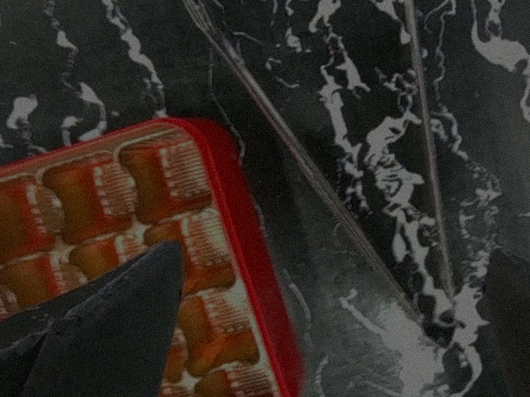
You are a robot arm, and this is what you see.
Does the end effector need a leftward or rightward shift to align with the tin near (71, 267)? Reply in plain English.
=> Left, I think.
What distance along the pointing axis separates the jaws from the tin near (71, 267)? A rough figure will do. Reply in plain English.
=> 9 centimetres or so.
